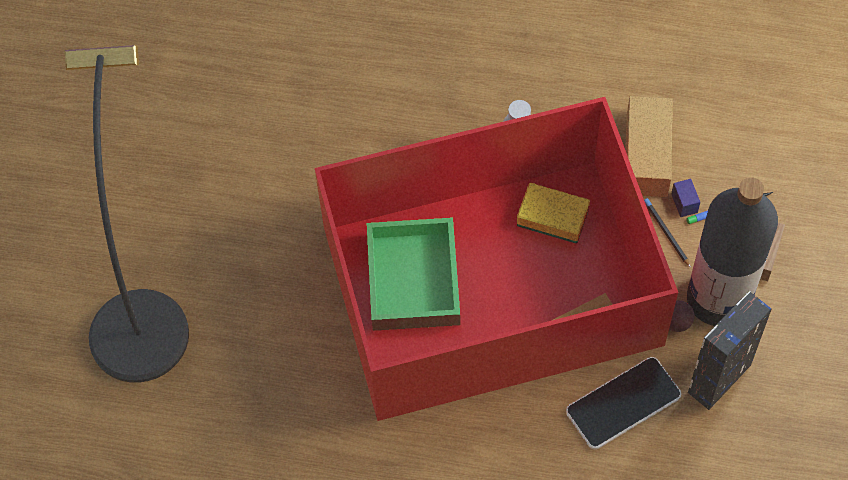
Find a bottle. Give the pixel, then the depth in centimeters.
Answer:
(731, 250), 218.8 centimeters

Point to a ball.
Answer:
[682, 317]

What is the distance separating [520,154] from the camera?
2.42 meters

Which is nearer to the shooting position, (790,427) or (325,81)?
(790,427)

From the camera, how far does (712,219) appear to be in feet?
7.18

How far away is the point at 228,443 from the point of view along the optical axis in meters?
2.33

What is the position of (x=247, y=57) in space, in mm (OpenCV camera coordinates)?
(-260, -269, 2599)

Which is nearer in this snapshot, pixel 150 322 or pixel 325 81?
pixel 150 322

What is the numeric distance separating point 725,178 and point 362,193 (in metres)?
0.52

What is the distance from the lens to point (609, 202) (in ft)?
8.10

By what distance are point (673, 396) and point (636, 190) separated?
28.0 centimetres

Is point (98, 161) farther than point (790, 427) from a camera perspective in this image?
No

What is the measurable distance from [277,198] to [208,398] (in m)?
0.31

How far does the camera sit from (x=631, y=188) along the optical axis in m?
2.31

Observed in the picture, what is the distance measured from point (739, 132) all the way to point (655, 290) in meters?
0.33

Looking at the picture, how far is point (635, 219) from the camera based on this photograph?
2.33 metres

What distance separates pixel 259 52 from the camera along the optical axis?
2.60 meters

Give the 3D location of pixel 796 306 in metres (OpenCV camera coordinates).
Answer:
(0.506, 0.090, 2.397)

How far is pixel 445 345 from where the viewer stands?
2.38 metres
